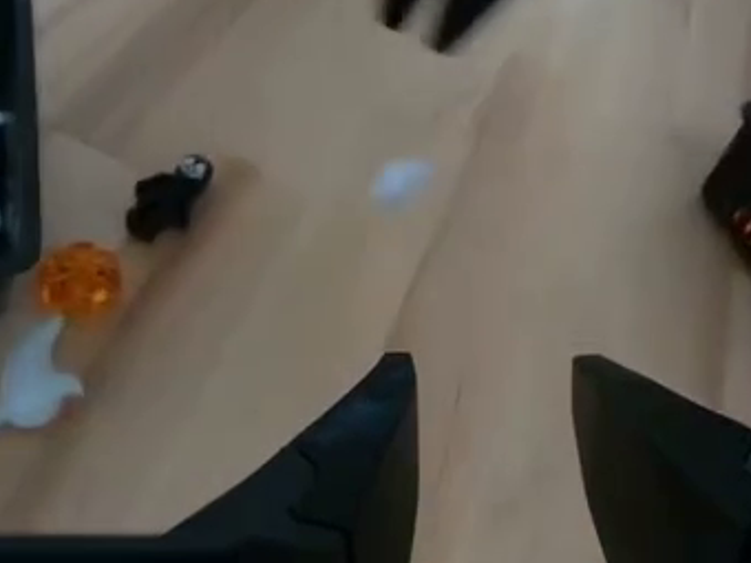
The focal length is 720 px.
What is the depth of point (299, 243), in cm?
25.9
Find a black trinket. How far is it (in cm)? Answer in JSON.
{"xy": [168, 197], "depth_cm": 23.9}
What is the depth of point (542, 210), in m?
0.31
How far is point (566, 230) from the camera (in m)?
0.31
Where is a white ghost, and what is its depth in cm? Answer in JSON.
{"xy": [29, 383], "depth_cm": 19.8}
